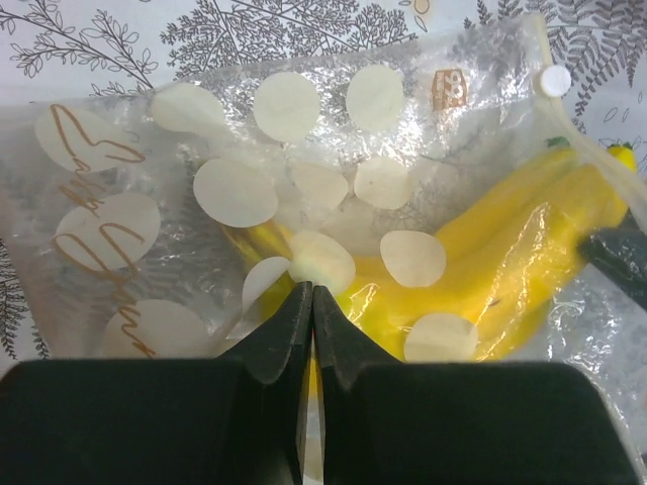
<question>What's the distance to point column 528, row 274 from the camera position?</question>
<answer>Approx. 166 millimetres</answer>
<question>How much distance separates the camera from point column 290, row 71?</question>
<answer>Approx. 181 millimetres</answer>
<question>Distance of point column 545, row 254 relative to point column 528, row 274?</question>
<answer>Approx. 11 millimetres</answer>
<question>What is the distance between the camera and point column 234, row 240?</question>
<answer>Approx. 174 millimetres</answer>
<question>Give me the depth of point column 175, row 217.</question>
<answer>Approx. 179 millimetres</answer>
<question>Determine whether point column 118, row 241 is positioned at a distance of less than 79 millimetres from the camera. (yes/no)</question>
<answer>No</answer>
